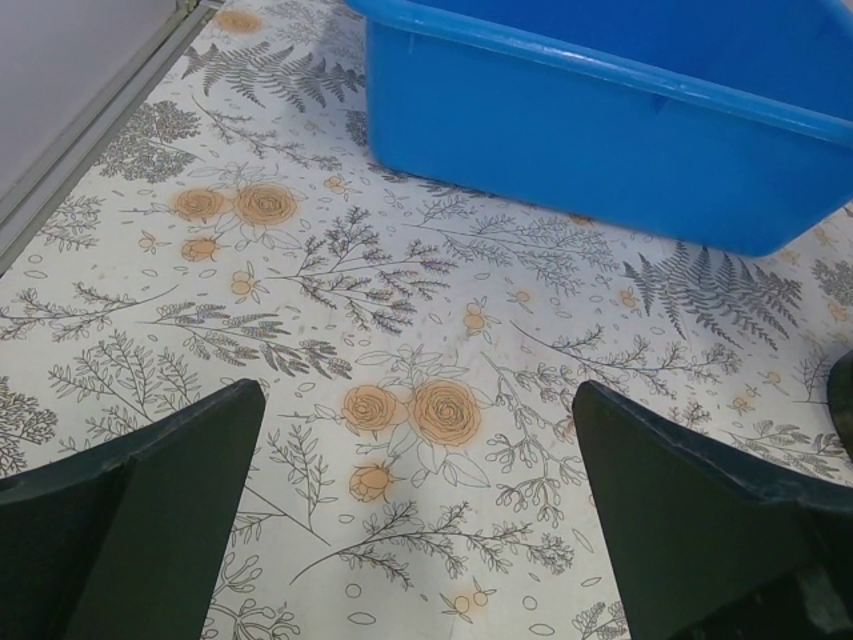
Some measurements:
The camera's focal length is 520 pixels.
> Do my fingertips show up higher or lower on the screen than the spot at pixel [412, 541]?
Higher
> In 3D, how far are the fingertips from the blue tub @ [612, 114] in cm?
Around 24.1 cm
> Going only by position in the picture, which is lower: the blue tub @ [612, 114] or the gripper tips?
The gripper tips
